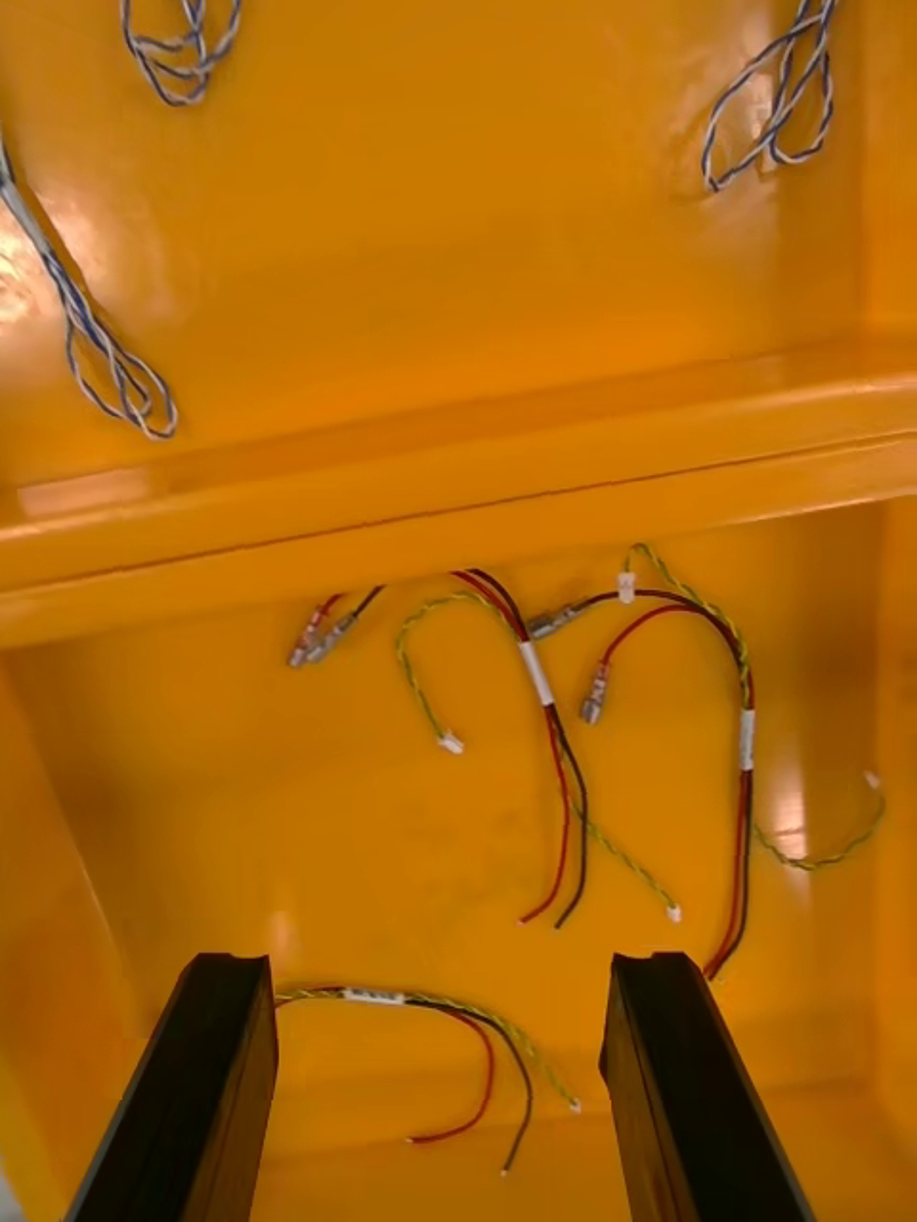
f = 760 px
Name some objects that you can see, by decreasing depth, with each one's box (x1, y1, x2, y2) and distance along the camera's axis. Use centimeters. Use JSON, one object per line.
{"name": "red black wire harness", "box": [275, 983, 579, 1174], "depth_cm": 30.7}
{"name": "red black wire harness", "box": [556, 588, 755, 981], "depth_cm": 25.3}
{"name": "red black wire harness", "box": [288, 569, 588, 930], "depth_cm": 24.7}
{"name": "blue white twisted cable", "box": [0, 134, 178, 439], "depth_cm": 22.9}
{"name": "yellow plastic bin", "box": [0, 0, 917, 1222], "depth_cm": 22.2}
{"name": "blue white twisted cable", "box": [120, 0, 243, 107], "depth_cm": 20.0}

